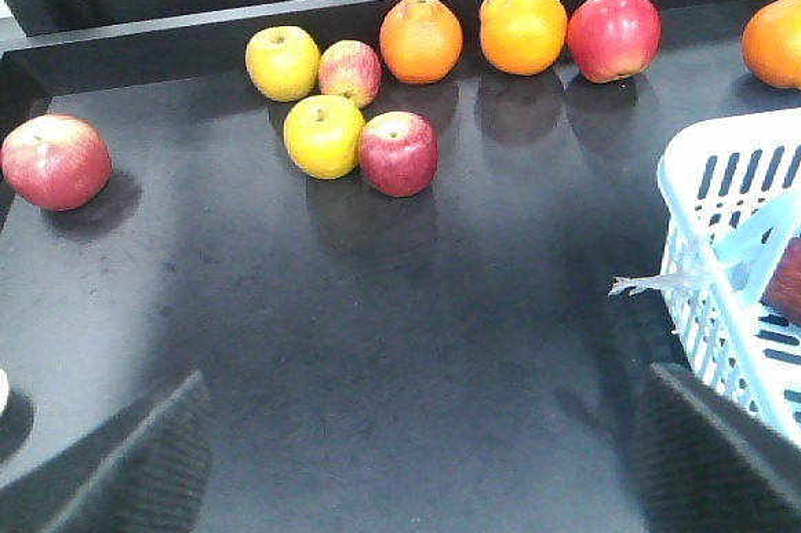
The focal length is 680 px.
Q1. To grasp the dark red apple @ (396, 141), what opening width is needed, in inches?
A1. 2.8

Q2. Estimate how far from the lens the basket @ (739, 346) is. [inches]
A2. 14.7

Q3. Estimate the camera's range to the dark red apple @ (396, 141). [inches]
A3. 24.1

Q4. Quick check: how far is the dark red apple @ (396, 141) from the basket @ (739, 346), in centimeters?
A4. 34.1

